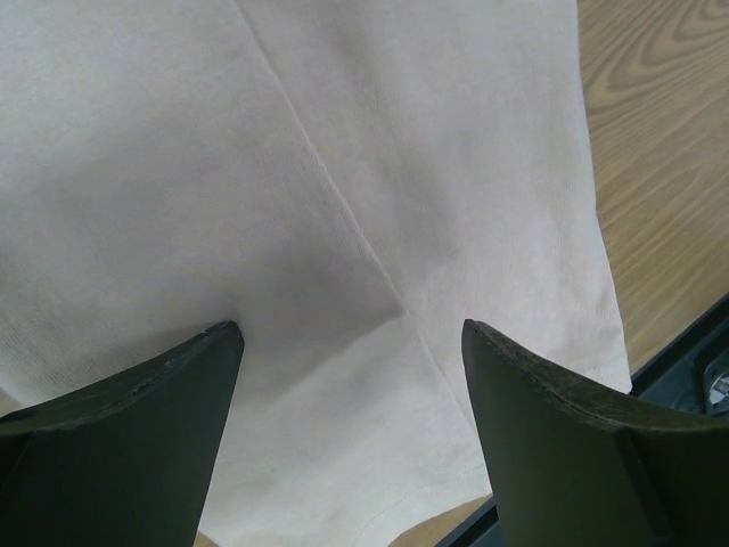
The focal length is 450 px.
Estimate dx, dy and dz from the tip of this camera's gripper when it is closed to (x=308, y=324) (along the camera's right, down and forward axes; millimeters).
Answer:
(-16, 0, 14)

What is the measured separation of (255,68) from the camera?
0.409 feet

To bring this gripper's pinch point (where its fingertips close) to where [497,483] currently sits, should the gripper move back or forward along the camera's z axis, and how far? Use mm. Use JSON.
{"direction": "back", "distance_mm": 40}

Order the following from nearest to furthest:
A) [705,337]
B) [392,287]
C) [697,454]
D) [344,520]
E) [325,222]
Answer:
1. [697,454]
2. [325,222]
3. [392,287]
4. [344,520]
5. [705,337]

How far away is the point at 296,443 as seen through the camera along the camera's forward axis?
0.600ft

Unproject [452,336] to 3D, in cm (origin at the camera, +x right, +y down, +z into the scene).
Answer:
(3.8, 2.5, 19.8)

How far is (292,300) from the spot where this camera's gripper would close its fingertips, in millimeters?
24

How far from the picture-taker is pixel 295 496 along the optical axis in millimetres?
194

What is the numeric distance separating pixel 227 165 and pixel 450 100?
0.079 m

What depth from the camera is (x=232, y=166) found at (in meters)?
0.132

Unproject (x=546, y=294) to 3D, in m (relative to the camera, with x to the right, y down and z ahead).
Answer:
(0.086, 0.007, 0.215)

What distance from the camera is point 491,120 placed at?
165 mm

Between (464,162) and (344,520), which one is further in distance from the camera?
(344,520)

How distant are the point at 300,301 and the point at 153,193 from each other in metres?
0.059

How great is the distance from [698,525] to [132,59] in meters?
0.142

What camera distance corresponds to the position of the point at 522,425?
9.1cm

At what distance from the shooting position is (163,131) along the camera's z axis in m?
0.121

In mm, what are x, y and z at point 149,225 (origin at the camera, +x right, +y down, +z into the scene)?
(-63, -16, 128)

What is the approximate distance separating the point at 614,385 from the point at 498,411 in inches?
8.12

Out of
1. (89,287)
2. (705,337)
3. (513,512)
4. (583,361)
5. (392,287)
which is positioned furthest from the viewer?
(705,337)

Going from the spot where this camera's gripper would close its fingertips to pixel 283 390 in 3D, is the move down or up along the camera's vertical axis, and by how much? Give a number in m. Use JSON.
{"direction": "down", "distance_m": 0.026}

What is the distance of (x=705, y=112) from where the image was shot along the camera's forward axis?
0.708ft

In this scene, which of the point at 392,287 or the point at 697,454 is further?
the point at 392,287

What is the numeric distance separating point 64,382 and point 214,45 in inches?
4.27

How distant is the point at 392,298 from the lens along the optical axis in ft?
0.577

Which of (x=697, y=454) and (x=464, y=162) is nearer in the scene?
(x=697, y=454)

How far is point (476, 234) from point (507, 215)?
0.64 inches
